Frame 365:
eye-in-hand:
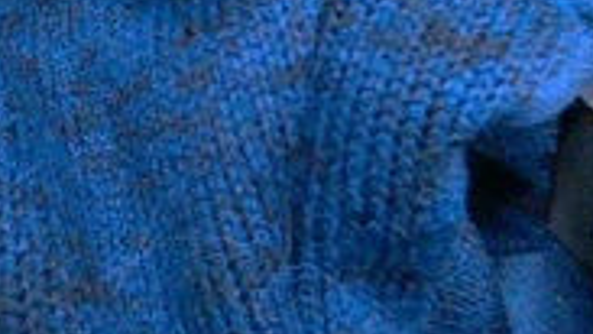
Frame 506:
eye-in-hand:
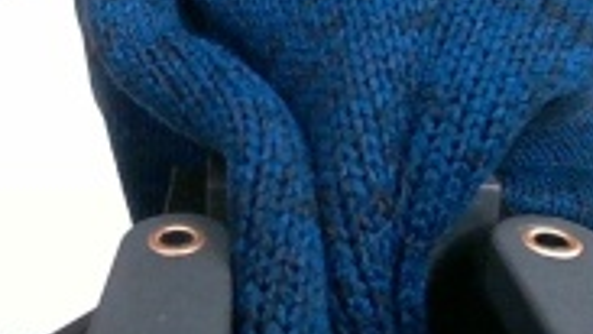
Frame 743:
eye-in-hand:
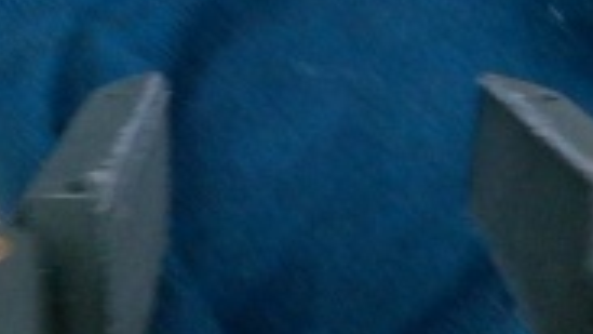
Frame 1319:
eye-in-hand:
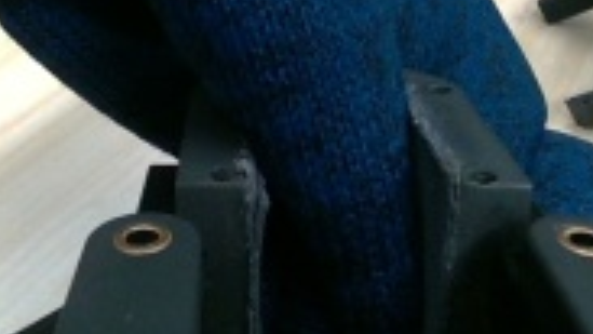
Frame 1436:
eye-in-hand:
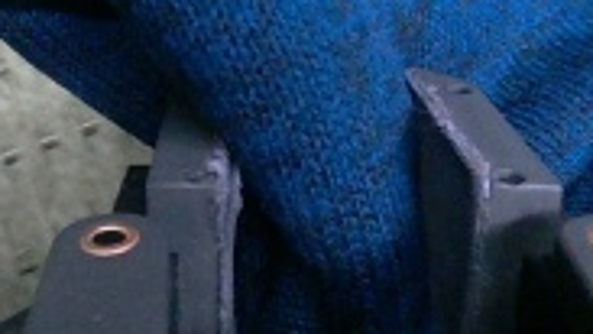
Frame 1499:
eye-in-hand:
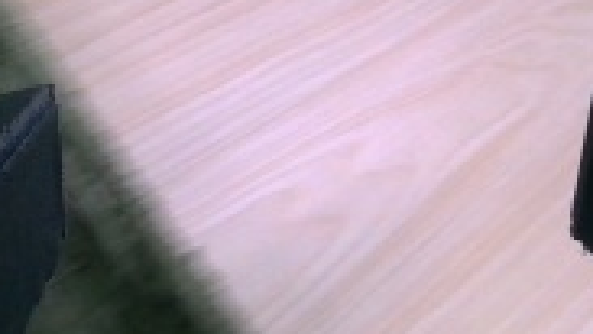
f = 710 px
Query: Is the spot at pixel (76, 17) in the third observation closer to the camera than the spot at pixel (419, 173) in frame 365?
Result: No
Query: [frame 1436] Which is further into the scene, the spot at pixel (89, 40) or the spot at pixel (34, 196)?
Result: The spot at pixel (34, 196)
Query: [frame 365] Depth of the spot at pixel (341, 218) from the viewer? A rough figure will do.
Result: Approximately 0.07 m
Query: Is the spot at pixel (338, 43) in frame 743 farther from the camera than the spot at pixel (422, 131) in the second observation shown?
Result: Yes
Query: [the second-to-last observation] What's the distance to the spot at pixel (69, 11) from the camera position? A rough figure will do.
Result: Approximately 0.10 m
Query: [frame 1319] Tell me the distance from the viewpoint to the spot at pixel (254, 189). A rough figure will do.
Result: Approximately 0.08 m
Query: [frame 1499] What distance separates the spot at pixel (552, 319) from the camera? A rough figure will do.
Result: Approximately 0.28 m
